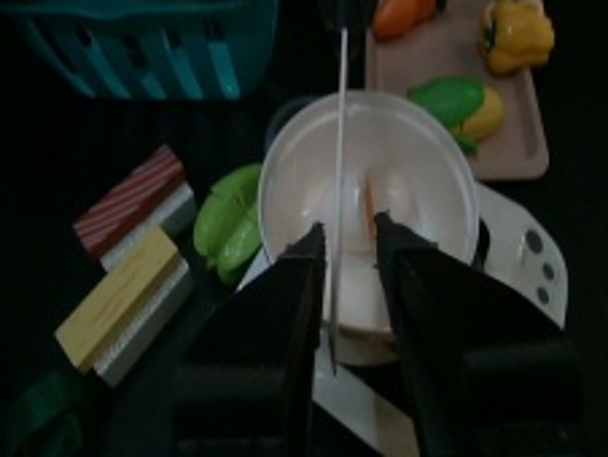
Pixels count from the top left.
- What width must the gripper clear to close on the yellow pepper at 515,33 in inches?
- Maybe 2.3 inches.
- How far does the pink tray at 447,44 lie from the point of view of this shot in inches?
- 16.1 inches, roughly.
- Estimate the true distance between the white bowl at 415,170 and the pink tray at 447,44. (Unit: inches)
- Close to 7.7 inches.
